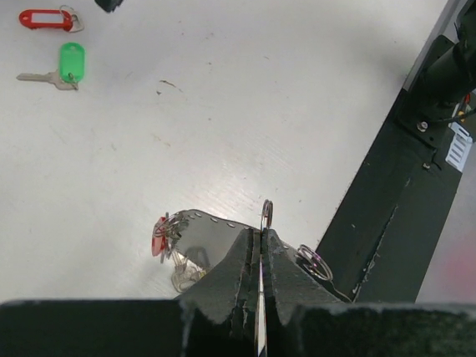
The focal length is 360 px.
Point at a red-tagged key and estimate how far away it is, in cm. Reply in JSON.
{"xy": [35, 18], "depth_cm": 36.5}
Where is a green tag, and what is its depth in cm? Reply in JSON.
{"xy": [72, 53], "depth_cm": 36.6}
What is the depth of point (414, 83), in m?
0.49
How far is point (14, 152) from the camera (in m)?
0.32
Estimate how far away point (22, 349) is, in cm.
3.1
